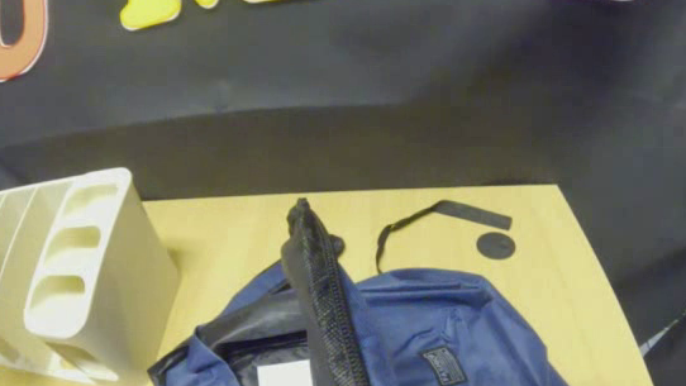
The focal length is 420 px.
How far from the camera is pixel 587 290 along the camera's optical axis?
46.9 cm

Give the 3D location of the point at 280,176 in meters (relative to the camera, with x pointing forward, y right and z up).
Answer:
(0.720, -0.108, 0.035)

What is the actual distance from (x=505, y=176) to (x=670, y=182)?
0.295 meters

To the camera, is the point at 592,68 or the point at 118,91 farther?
the point at 118,91

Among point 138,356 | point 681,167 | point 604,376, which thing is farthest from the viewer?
point 681,167

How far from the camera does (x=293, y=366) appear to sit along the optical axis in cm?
40.3

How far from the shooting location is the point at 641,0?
0.409 meters

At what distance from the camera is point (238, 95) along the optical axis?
2.023 feet

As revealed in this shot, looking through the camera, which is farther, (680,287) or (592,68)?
(680,287)

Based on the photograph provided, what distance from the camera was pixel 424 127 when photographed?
617 millimetres

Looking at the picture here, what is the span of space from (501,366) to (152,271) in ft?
1.471

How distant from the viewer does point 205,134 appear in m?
0.669

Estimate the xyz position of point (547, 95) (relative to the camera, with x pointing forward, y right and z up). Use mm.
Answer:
(545, 290, 172)

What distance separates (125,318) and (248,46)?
0.443 metres

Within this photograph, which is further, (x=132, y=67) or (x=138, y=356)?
(x=132, y=67)

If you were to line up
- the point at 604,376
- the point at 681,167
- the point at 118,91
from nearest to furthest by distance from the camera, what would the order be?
the point at 604,376 < the point at 681,167 < the point at 118,91

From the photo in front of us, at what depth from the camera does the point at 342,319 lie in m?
0.135

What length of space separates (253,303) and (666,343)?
0.836 m

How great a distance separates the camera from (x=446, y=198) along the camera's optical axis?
67.9cm

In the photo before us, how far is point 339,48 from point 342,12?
6.1 cm

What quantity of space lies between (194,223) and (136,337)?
1.033ft

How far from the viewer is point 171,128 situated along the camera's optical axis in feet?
2.183

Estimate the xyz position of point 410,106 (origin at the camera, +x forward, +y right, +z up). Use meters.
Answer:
(0.596, 0.096, 0.145)
